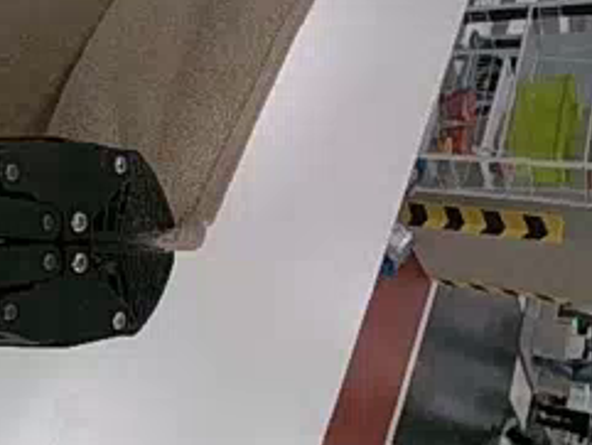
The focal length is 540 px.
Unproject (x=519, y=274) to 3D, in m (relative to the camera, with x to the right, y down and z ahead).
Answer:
(1.174, 0.270, 2.689)

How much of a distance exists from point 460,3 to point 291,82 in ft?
1.547

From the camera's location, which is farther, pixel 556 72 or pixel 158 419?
pixel 556 72

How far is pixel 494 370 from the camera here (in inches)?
209.07

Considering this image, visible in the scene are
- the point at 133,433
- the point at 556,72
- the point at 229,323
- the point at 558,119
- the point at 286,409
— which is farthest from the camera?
the point at 556,72

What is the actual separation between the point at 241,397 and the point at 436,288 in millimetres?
3213

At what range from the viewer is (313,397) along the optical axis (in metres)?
0.554

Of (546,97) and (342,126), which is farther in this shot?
(546,97)

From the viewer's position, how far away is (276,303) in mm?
489

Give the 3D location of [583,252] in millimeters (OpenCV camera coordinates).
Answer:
(1299, 132, 2283)

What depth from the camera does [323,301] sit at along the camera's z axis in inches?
21.78

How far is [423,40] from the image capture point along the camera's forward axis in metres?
0.711

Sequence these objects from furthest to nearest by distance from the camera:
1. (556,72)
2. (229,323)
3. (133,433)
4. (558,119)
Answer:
(556,72), (558,119), (229,323), (133,433)

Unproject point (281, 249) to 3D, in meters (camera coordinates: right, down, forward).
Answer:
(-0.012, 0.025, 0.487)

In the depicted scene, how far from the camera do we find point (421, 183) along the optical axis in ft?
7.057

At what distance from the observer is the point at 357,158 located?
588 mm

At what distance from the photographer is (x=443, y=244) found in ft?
9.069

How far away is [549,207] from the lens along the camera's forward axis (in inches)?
86.75

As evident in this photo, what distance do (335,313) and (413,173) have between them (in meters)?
1.442

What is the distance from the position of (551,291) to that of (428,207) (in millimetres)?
849

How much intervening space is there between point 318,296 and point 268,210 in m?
0.125

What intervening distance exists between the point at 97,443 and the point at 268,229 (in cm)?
21.0

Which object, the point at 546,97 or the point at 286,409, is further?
the point at 546,97
